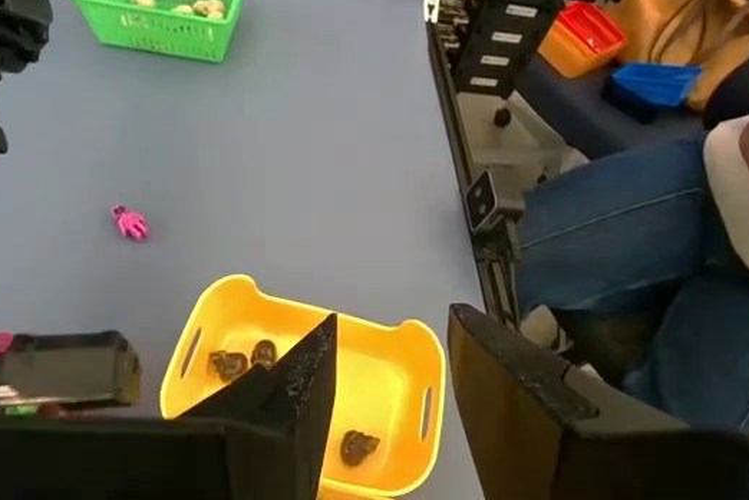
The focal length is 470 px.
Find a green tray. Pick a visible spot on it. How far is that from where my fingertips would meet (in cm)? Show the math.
Where the fingertips would meet: at (381, 327), depth ≈ 11.0 cm
Green tray: at (157, 30), depth ≈ 45.3 cm
Forward = object depth − fingertip depth = 45.3 − 11.0 = 34.3 cm
Right of the fingertips ≈ -18.8 cm
Down from the fingertips ≈ -23.0 cm
Distance = √(forward² + right² + down²) = √(34.3² + (-18.8)² + (-23.0)²) = 45.4 cm
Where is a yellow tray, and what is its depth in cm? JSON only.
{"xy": [389, 397], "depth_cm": 31.9}
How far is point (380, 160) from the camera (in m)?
0.450
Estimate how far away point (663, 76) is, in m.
1.014
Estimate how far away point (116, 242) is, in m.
0.361
